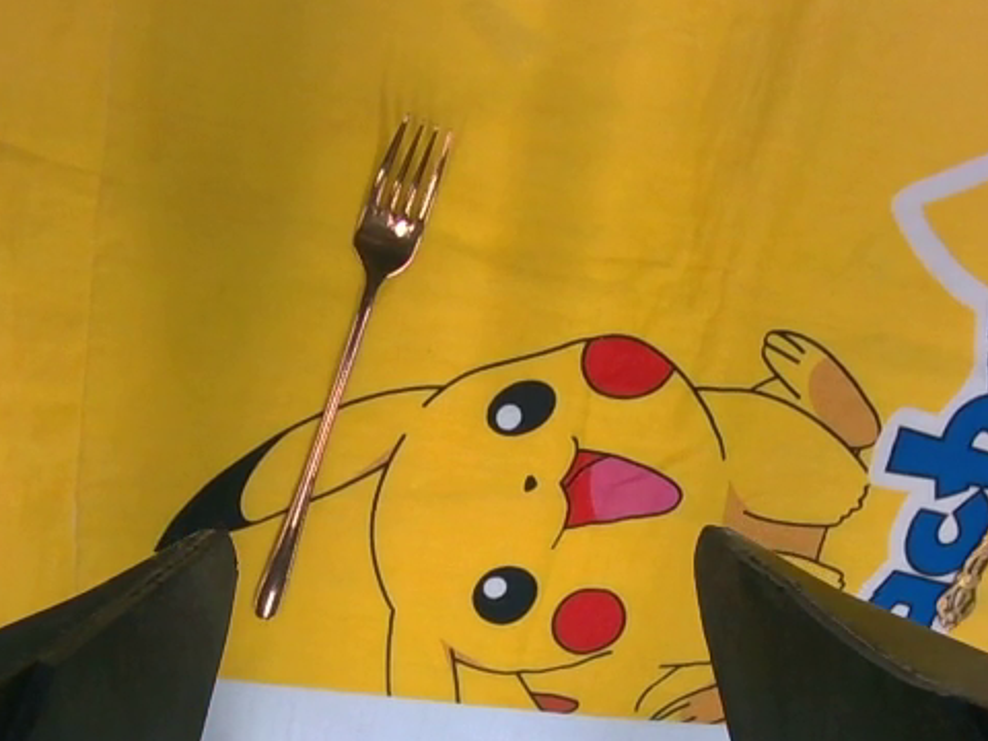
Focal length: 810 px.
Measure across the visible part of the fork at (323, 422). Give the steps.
Real size: about 21.0 cm
Endpoints: (257, 612), (426, 126)
Size in the image = sqrt((426 - 257)^2 + (612 - 126)^2) = 515 px
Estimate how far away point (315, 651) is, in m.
0.359
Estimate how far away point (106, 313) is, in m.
0.299
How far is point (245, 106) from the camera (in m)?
0.281
